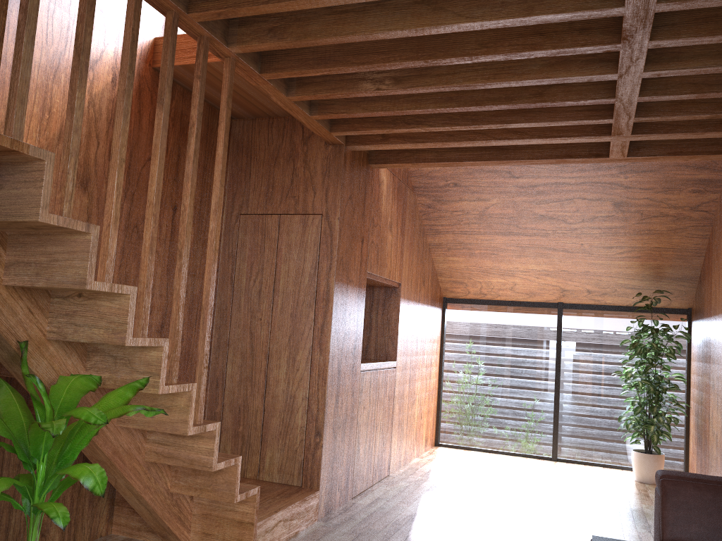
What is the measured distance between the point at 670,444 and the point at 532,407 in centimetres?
128

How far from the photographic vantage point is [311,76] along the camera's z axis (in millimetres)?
3142

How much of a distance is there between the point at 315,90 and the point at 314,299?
4.29ft

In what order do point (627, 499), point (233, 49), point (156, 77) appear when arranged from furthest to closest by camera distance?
point (627, 499), point (156, 77), point (233, 49)

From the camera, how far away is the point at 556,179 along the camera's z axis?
498 cm

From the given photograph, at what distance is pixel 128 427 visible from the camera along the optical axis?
2570 millimetres

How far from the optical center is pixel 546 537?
3695 mm

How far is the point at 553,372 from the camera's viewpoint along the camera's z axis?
624 cm

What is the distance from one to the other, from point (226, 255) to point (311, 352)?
88 cm

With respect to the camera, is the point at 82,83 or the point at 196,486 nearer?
the point at 82,83

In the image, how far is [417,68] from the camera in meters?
2.96

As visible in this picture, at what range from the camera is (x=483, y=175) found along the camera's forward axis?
513 cm

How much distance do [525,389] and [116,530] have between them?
4210 millimetres

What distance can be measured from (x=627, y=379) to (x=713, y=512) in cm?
266

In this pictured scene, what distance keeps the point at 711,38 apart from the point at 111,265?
2294mm

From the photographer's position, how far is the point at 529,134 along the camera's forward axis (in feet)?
11.7

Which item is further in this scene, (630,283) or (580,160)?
(630,283)

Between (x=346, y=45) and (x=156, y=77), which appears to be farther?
(x=156, y=77)

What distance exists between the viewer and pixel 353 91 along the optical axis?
3.05 metres

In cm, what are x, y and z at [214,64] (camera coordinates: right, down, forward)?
(-83, -112, 333)

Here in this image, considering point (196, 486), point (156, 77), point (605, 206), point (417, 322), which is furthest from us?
point (417, 322)

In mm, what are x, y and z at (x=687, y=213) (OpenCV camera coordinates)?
(2503, -483, 4943)

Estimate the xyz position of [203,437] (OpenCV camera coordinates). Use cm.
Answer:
(-72, 70, 268)
